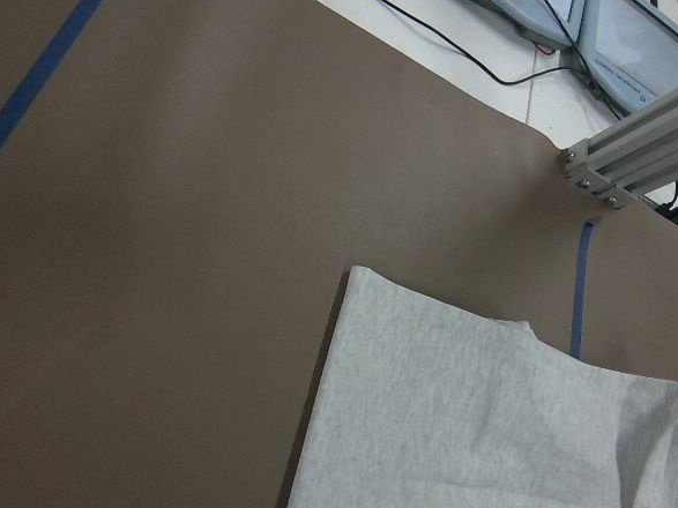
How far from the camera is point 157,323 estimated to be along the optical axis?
0.930 feet

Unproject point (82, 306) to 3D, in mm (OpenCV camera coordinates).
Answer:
(-128, 26, 270)

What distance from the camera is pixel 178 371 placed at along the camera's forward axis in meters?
0.281

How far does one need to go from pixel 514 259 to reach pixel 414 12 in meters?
0.345

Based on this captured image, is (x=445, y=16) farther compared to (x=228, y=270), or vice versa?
(x=445, y=16)

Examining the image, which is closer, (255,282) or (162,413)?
(162,413)

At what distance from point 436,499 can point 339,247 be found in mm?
163

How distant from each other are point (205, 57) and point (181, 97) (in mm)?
36

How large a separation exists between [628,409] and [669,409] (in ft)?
0.163

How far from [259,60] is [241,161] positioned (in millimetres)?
79

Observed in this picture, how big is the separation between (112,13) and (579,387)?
0.402 metres

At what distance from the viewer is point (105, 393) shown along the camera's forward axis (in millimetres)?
263

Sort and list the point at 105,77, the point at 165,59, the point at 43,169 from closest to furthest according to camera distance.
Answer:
the point at 43,169 < the point at 105,77 < the point at 165,59

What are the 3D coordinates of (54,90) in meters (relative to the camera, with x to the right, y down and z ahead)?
(-0.156, -0.090, 0.297)

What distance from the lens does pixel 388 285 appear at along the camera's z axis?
34.7 centimetres

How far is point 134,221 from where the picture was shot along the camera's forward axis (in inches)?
11.59

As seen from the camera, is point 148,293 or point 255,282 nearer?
point 148,293

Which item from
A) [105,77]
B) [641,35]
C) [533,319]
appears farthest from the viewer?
[641,35]

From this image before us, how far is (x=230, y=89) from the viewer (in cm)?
34.6

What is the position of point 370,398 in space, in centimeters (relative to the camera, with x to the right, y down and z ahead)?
(1.9, 8.6, 31.9)

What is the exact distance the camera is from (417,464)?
1.050ft

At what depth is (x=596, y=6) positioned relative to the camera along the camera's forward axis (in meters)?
0.718

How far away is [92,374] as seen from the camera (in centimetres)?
26.3
